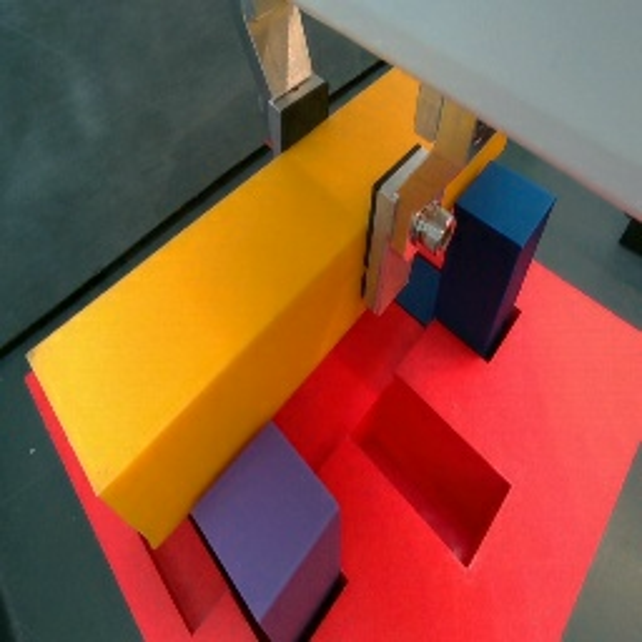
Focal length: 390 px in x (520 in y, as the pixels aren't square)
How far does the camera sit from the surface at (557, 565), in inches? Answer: 5.8 in, roughly.
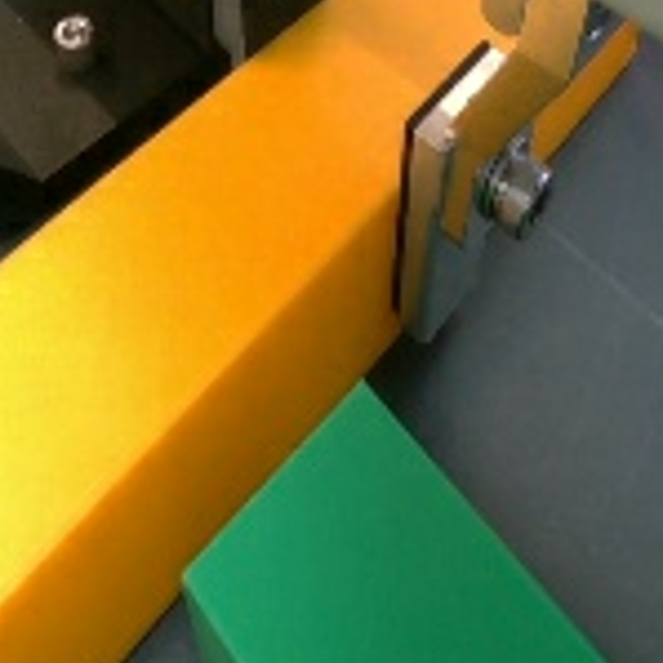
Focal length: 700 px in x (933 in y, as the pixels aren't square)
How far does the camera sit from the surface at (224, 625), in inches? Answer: 3.0 in, roughly.
